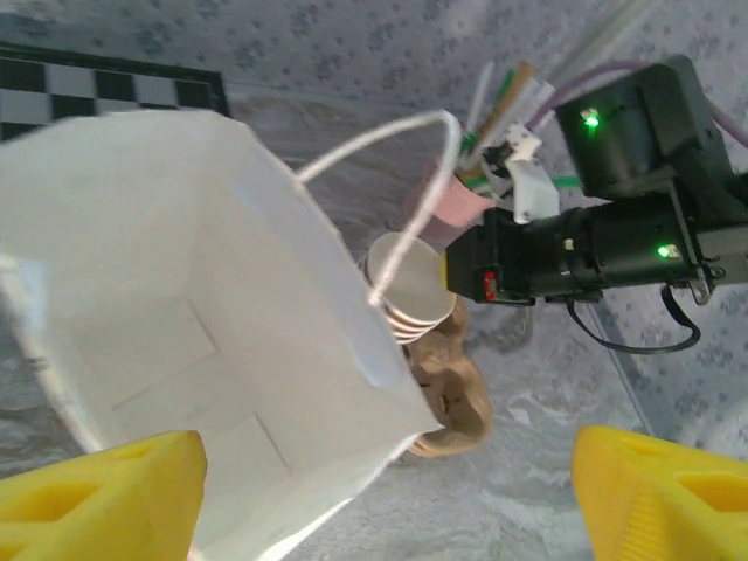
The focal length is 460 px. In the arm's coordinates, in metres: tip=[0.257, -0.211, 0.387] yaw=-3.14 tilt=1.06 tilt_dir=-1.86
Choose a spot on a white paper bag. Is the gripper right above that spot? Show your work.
White paper bag: pixel (175, 304)
Going straight down, the gripper lands at: (181, 528)
Gap right in the picture ≈ -0.048 m
Gap up in the picture ≈ 0.196 m
Picture right, in the arm's axes = (cos(yaw), sin(yaw)) = (cos(-3.14), sin(-3.14)) = (-1.000, -0.002)
Picture up, in the arm's axes = (-sin(yaw), cos(yaw)) = (0.002, -1.000)
Move = gap right · picture right + gap up · picture up = -0.048 · (-1.000, -0.002) + 0.196 · (0.002, -1.000) = (0.048, -0.196) m
Goal = tip + move = (0.257, -0.211) + (0.048, -0.196) = (0.305, -0.407) m
Length of the move = √(0.048² + (-0.196)²) = 0.202 m
Lined up (within 0.02 m)? 0.202 ≥ 0.02, so no
